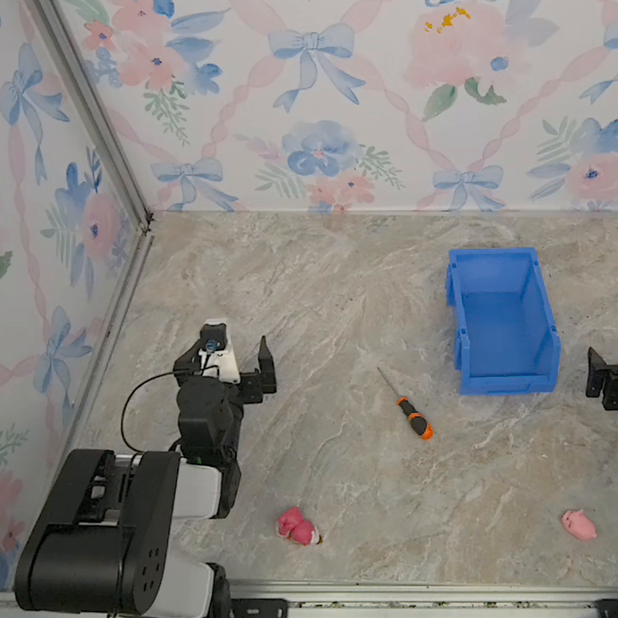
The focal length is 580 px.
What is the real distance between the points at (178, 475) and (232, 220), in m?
0.784
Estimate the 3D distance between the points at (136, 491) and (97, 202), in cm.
74.6
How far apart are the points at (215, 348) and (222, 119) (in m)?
0.508
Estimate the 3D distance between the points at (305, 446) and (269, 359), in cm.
17.6
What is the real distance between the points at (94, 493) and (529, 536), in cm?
58.8
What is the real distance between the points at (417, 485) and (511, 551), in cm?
15.9
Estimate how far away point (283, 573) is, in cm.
80.3
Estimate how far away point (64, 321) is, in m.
0.988
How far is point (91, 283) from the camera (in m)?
1.085
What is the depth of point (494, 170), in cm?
117.4
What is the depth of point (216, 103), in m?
1.057
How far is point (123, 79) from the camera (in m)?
1.017
